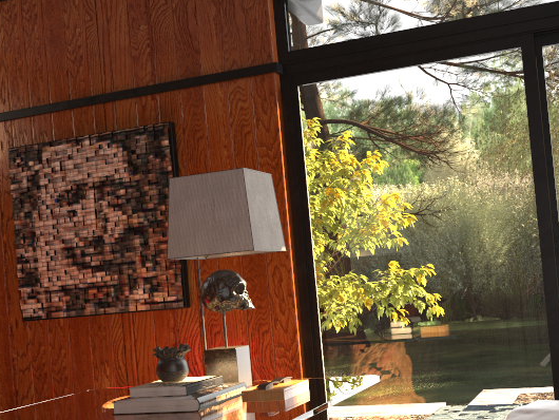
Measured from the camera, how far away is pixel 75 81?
4608 millimetres

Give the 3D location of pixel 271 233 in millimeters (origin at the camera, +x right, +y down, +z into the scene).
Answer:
(-28, 82, 3212)

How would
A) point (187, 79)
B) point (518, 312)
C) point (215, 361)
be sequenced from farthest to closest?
point (187, 79) > point (518, 312) > point (215, 361)

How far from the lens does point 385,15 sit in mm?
4183

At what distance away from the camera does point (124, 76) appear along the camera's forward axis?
452cm

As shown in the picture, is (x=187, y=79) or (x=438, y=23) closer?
(x=438, y=23)

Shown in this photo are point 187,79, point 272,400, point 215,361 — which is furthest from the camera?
point 187,79

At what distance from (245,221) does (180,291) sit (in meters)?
1.34

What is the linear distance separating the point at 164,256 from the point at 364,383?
1604 millimetres

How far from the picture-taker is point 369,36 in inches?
165

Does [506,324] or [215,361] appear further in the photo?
[506,324]

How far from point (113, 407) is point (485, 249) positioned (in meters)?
1.83

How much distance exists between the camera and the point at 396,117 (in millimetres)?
4145

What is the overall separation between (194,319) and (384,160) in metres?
1.14

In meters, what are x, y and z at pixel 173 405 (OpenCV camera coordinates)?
(-0.30, 0.56, 2.64)

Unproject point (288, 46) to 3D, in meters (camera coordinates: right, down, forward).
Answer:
(0.04, -0.74, 4.32)

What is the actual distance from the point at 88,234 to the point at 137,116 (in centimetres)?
61

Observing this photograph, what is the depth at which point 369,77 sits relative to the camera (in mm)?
4191

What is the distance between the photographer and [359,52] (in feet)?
13.8

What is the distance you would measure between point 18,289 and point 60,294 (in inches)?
11.9

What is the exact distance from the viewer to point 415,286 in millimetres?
4077

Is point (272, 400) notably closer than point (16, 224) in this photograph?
Yes

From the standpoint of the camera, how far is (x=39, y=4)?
4.70 m
